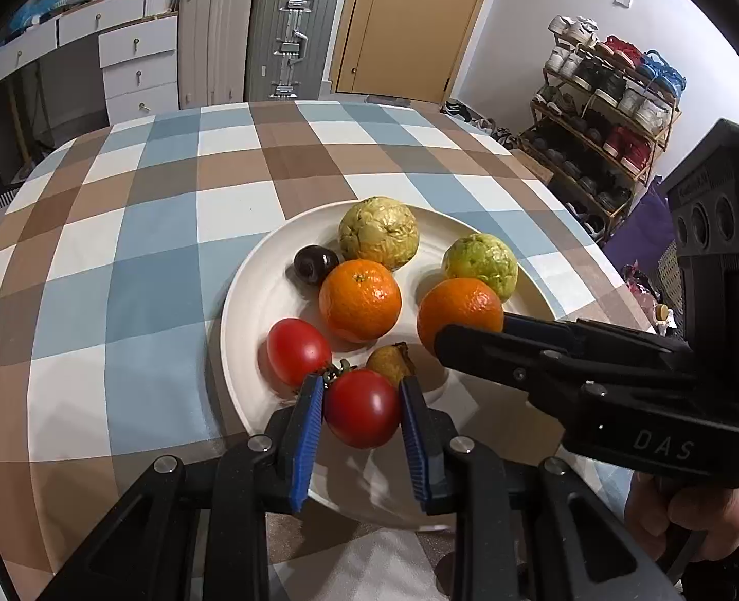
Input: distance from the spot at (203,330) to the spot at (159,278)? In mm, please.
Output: about 54 mm
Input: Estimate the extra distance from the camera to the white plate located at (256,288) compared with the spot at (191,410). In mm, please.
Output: about 34 mm
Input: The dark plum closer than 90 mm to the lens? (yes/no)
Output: no
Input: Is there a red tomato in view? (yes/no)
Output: yes
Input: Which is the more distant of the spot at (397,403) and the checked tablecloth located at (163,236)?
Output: the checked tablecloth located at (163,236)
